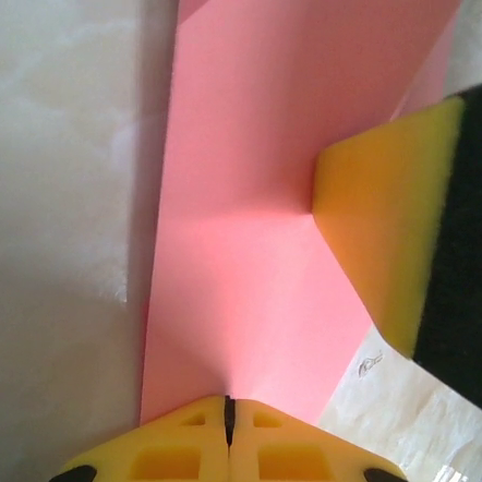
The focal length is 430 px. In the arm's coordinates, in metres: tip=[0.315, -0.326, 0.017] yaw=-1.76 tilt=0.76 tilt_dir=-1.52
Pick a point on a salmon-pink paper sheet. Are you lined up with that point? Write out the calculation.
Salmon-pink paper sheet: pixel (258, 316)
Where the gripper would land, going straight down: (220, 415)
Offset right in the picture: about 0.010 m
Offset up in the picture: about 0.021 m
Picture right, in the arm's axes = (cos(yaw), sin(yaw)) = (cos(-1.76), sin(-1.76)) = (-0.188, -0.982)
Picture up, in the arm's axes = (-sin(yaw), cos(yaw)) = (0.982, -0.188)
Move = offset right * picture right + offset up * picture up = 0.010 * (-0.188, -0.982) + 0.021 * (0.982, -0.188) = (0.019, -0.014) m
New position = tip + move = (0.315, -0.326) + (0.019, -0.014) = (0.334, -0.340) m
Distance to move = sqrt(0.019^2 + (-0.014)^2) = 0.024 m
Lined up (within 0.02 m)? 0.024 >= 0.02, so no
